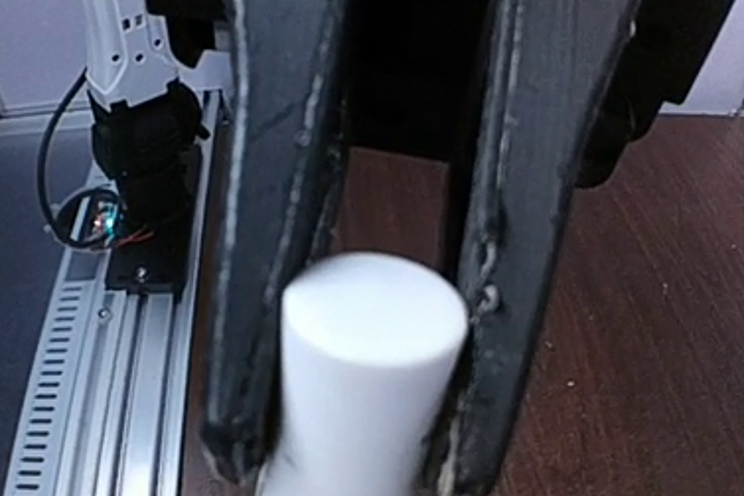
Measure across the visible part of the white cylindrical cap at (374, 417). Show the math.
Actual size ≈ 1.3 cm
Edge pixels: (283, 408), (431, 423)
Size in pixels = √((431 - 283)² + (423 - 408)²) = 149 px
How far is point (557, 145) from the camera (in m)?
0.06
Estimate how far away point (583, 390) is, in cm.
47.2
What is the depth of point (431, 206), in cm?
62.3
